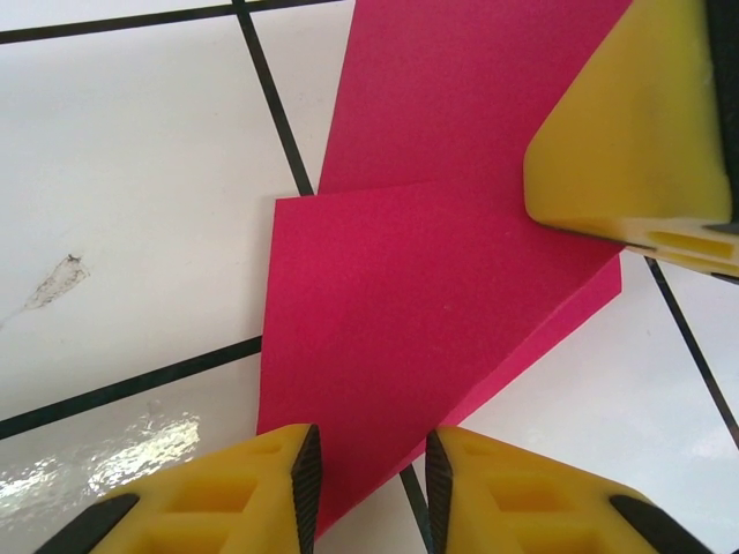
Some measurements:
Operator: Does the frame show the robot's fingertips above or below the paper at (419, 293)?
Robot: Below
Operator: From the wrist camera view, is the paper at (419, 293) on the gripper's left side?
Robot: No
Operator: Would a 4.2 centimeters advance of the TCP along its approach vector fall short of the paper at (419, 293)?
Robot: No
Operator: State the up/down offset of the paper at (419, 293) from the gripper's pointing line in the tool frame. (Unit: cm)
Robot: Up 2.1 centimeters
